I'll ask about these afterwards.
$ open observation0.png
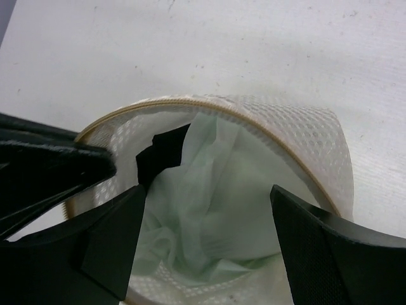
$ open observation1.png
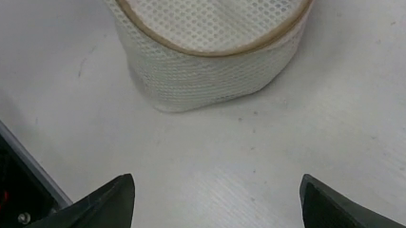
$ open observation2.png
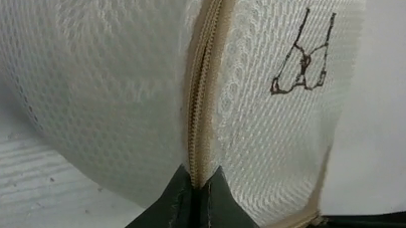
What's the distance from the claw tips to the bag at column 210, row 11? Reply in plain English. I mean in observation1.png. About 15.2 cm straight-line.
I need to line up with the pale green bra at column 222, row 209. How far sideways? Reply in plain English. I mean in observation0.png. That's 1.1 cm right.
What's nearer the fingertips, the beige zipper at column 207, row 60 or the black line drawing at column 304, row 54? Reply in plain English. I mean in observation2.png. It would be the beige zipper.
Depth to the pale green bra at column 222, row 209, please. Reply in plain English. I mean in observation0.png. 16.1 cm.
